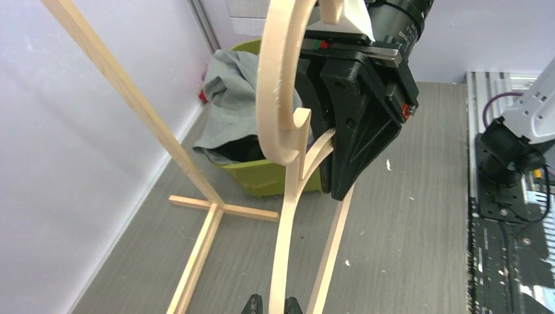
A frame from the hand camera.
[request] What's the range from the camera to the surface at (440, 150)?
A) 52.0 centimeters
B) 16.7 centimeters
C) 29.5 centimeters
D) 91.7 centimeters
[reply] A) 52.0 centimeters
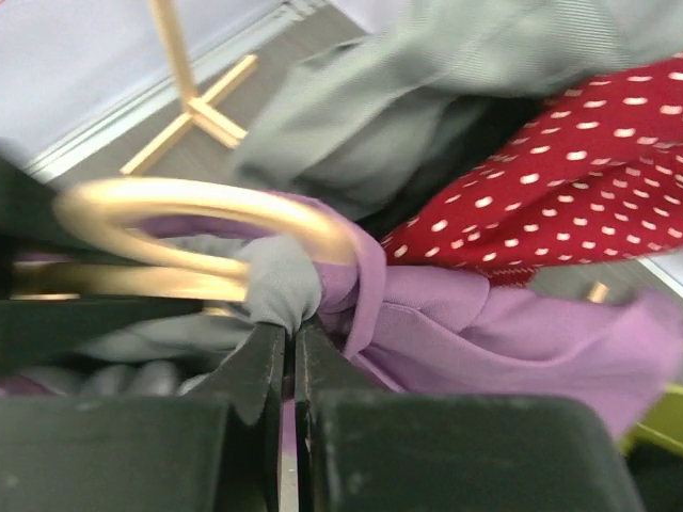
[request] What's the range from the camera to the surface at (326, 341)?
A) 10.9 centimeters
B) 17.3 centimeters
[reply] A) 10.9 centimeters
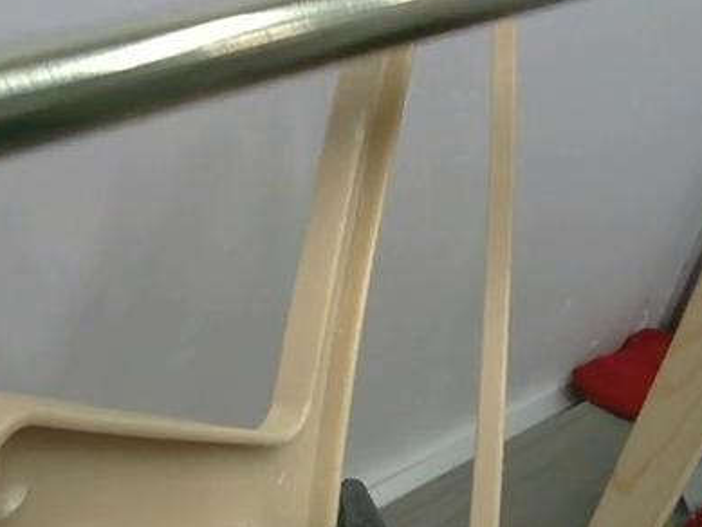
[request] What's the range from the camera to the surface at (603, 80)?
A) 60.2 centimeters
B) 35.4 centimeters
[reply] A) 60.2 centimeters
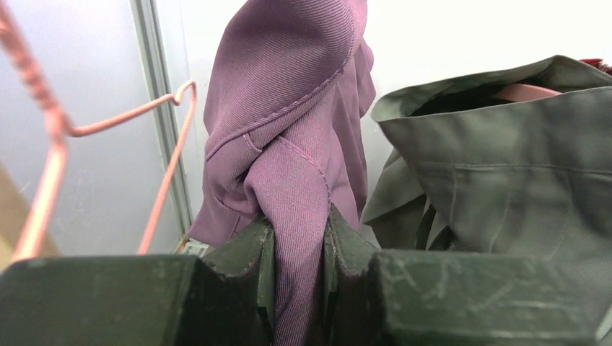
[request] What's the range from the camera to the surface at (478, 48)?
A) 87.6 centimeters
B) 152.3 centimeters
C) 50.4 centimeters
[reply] C) 50.4 centimeters
